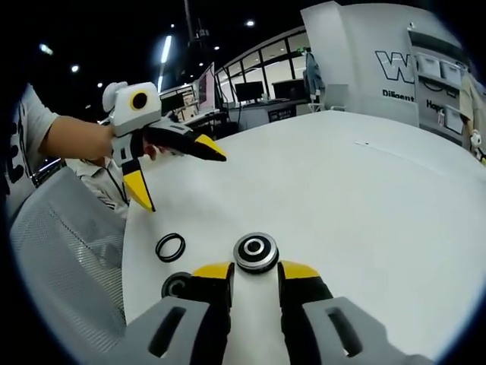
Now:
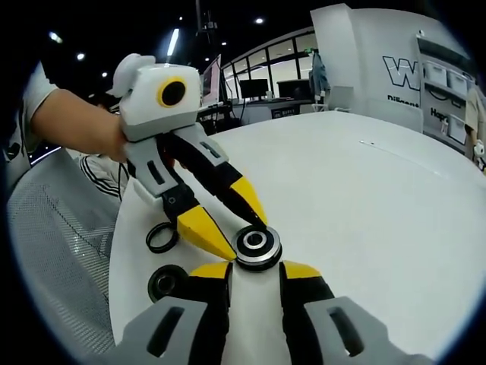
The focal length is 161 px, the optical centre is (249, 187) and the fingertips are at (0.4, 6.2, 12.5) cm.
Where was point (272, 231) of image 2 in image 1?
[270, 238]
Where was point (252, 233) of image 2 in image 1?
[251, 241]
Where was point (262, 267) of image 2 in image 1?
[261, 271]
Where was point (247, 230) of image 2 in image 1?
[247, 237]
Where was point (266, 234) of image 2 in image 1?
[264, 241]
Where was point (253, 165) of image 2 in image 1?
[251, 172]
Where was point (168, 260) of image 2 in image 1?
[178, 268]
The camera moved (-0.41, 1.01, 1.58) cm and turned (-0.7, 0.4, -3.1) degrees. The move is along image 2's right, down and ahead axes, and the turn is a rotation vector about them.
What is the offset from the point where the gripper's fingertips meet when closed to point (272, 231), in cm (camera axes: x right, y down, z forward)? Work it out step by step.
Same point in image 1: (270, 238)
Lens distortion: small
Without the rotation = (270, 238) rotated by (0.7, -0.4, 3.1) degrees = (266, 237)
Disparity in x = 266 − 272 = -6 px, too small to triangulate
Depth ≈ 13.5 cm
Right of the camera = (x − centre x) × depth ÷ focal length = (272 − 249) × 13.5 ÷ 161 = 1.9 cm
Down from the camera = (y − centre y) × depth ÷ focal length = (231 − 187) × 13.5 ÷ 161 = 3.7 cm
Offset = (right, down, depth) − fingertips = (1.9, 3.7, 13.5) − (0.4, 6.2, 12.5) = (1.5, -2.5, 1.0) cm
Between the fingers? no
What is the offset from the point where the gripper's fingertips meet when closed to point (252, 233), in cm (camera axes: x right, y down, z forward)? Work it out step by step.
Same point in image 1: (251, 241)
Lens distortion: small
Without the rotation = (251, 241) rotated by (0.7, -0.4, 3.1) degrees = (247, 239)
Disparity in y = 239 − 233 = 6 px, too small to triangulate
Depth ≈ 13.5 cm
Right of the camera ≈ 0.2 cm
Down from the camera ≈ 4.0 cm
Offset = (right, down, depth) − fingertips = (0.2, 4.0, 13.5) − (0.4, 6.2, 12.5) = (-0.2, -2.2, 1.0) cm
Between the fingers? no
